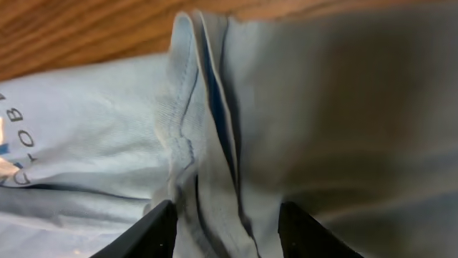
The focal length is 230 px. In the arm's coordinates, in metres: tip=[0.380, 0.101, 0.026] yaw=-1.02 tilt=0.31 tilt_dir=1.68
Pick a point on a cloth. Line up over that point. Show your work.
Cloth: at (296, 111)
Going straight down, the gripper lands at: (237, 189)
Gap right in the picture ~ 0.023 m
Gap up in the picture ~ 0.037 m
Picture right, in the arm's axes = (cos(yaw), sin(yaw)) = (cos(-1.02), sin(-1.02)) = (0.523, -0.852)
Picture up, in the arm's axes = (-sin(yaw), cos(yaw)) = (0.852, 0.523)
Move = gap right * picture right + gap up * picture up = 0.023 * (0.523, -0.852) + 0.037 * (0.852, 0.523) = (0.044, 0.000) m
Target = tip + move = (0.380, 0.101) + (0.044, 0.000) = (0.424, 0.101) m
Length of the move = sqrt(0.044**2 + 0.000**2) = 0.044 m
Lined up to begin with (within 0.02 m)? 0.044 >= 0.02, so no
